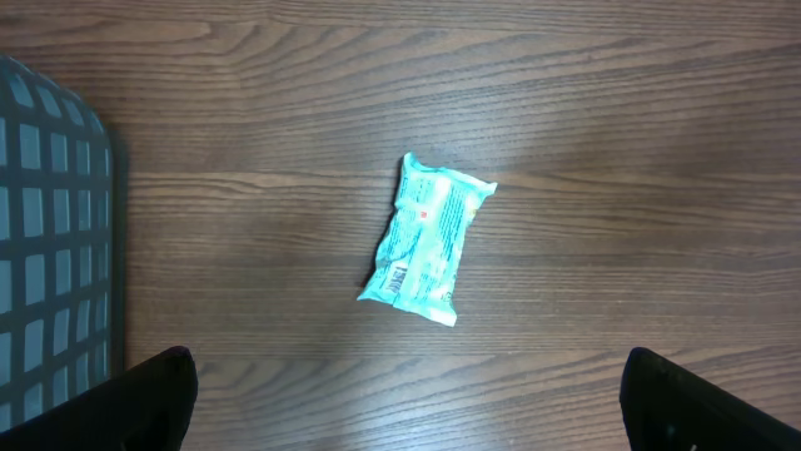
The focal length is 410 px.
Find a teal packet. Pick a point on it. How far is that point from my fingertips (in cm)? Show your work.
Where the fingertips would meet: at (397, 370), depth: about 9.5 cm
Teal packet: at (441, 196), depth: about 32.6 cm
Forward = object depth - fingertip depth = 32.6 - 9.5 = 23.1 cm
Right of the fingertips: about 3.3 cm
Down from the fingertips: about -5.8 cm
Straight-line distance = sqrt(forward^2 + right^2 + down^2) = sqrt(23.1^2 + 3.3^2 + (-5.8)^2) = 24.0 cm
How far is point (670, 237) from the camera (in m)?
0.371
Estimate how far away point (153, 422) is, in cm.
8.3
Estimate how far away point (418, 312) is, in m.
0.341
